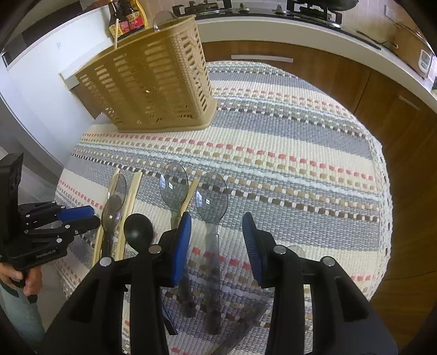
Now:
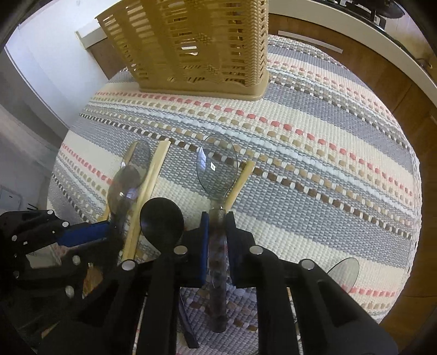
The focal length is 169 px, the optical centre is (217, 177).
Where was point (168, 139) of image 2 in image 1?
[140, 170]
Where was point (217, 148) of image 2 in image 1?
[175, 173]
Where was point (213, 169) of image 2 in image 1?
[172, 188]
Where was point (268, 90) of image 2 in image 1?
[216, 117]
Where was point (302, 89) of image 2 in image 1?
[245, 110]
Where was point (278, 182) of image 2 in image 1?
[221, 192]
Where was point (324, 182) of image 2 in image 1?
[262, 185]
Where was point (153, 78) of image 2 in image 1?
[126, 121]
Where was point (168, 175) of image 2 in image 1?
[142, 197]
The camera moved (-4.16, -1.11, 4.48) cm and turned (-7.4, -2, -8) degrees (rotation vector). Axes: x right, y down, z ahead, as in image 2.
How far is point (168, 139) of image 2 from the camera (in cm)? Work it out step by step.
Match in image 1: (140, 170)
Lens distortion: too large to triangulate
Depth by eye ~ 17.0 cm
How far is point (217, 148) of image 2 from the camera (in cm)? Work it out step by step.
Match in image 1: (175, 173)
Lens distortion: small
Without the rotation = (175, 173) rotated by (7.4, 2, 8) degrees = (183, 146)
Disparity in x = 183 - 217 = -34 px
Pixels from centre = 183 - 217 = -34 px
Depth = (focal length * move right - pixels from centre * move ahead) / disparity = (169 * (-4.16) - (-34) * 4.48) / (-34) = (-703.04 - (-152.32)) / (-34) = -550.72 / (-34) = 16.2 cm
